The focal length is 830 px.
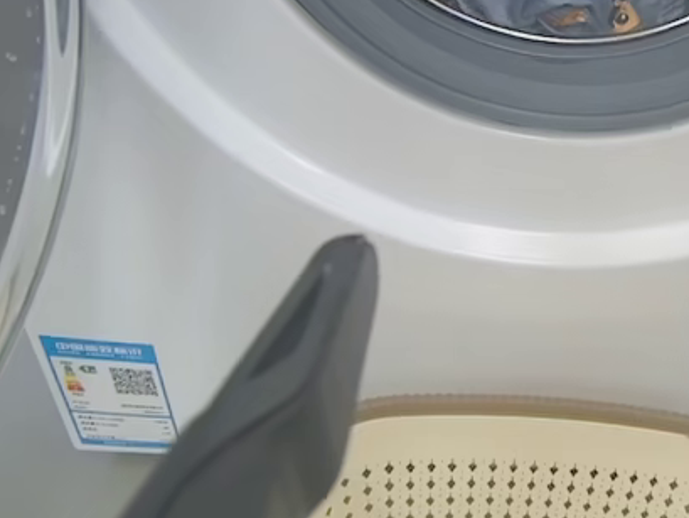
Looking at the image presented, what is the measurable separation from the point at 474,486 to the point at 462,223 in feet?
0.544

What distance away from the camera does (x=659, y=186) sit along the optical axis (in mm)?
412

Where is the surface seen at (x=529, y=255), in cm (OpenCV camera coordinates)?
(9.8, 0.1, 44.1)

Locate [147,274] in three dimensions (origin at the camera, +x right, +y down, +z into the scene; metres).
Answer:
(-0.100, 0.006, 0.485)

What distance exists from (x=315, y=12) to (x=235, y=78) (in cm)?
5.5

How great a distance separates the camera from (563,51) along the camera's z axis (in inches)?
16.04

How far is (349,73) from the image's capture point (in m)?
0.397

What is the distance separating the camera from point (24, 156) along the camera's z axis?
0.235 meters

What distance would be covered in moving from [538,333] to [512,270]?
5.1 centimetres

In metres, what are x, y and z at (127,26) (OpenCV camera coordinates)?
(-0.095, -0.104, 0.389)

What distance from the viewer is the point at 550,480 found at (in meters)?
0.500

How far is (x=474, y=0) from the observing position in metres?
0.466

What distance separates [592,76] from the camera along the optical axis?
390 millimetres

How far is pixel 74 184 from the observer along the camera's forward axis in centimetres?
44.7

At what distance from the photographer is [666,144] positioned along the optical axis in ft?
1.301

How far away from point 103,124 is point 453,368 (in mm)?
233
